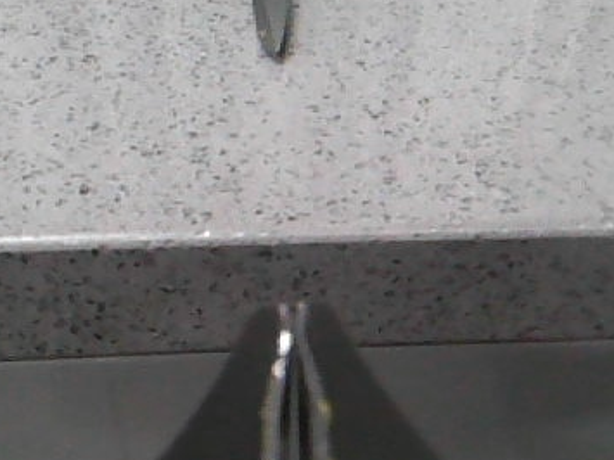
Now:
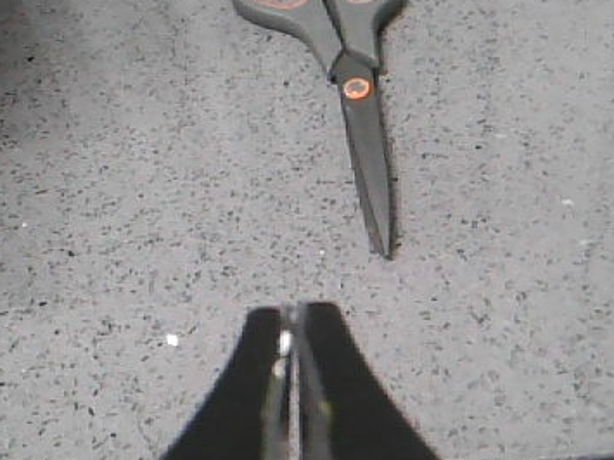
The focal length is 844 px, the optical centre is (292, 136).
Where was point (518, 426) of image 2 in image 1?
[407, 201]
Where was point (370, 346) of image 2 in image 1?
[246, 129]
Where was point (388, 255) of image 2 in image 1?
[279, 59]
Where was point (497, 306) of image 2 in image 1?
[395, 107]
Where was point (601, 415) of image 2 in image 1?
[504, 198]
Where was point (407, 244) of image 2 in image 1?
[301, 54]
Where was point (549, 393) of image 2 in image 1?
[446, 177]
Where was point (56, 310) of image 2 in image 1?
out of view
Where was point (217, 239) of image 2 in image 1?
[82, 34]
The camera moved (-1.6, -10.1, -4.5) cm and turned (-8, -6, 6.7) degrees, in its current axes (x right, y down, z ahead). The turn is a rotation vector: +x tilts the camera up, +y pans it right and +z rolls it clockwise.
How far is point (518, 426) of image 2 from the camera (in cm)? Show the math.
In image 1: (407, 201)
Lens distortion: small
Without the rotation = (407, 201) rotated by (8, 6, -6.7) degrees = (499, 64)
Disparity in y = 64 - 426 = -362 px
Pixels from centre = 64 - 136 = -72 px
Depth = (focal length * move down - pixels from centre * move ahead) / disparity = (844 * (-10.1) - (-72) * (-4.5)) / (-362) = (-8524.4 - 324) / (-362) = -8848.4 / (-362) = 24.4 cm
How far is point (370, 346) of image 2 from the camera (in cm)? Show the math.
In image 1: (246, 129)
Lens distortion: small
Without the rotation = (246, 129) rotated by (8, 6, -6.7) degrees = (327, 11)
Disparity in y = 11 - 346 = -335 px
Pixels from centre = 11 - 136 = -125 px
Depth = (focal length * move down - pixels from centre * move ahead) / disparity = (844 * (-10.1) - (-125) * (-4.5)) / (-335) = (-8524.4 - 562.5) / (-335) = -9086.9 / (-335) = 27.1 cm
